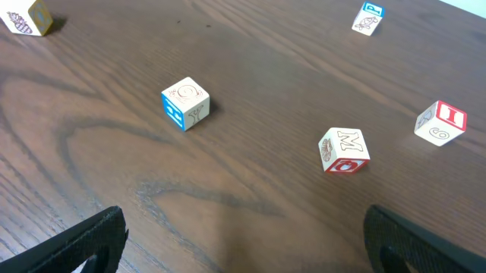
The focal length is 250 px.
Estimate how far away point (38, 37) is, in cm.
26.6
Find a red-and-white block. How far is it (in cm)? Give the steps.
Pixel: (345, 155)
Opposite edges: (320, 150), (367, 150)
Size in the image = 367 − 320 = 47 px
Real size ≈ 3.9 cm
Distance from the camera = focal length × real size / size in the image = 250 × 3.9 / 47 = 20.7 cm
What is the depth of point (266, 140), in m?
0.234
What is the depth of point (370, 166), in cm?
23.4
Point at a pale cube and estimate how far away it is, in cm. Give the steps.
Pixel: (184, 97)
Opposite edges: (174, 85), (199, 121)
Size in the image = √((199 − 174)² + (121 − 85)²) = 44 px
Real size ≈ 3.9 cm
Distance from the camera = focal length × real size / size in the image = 250 × 3.9 / 44 = 22.2 cm
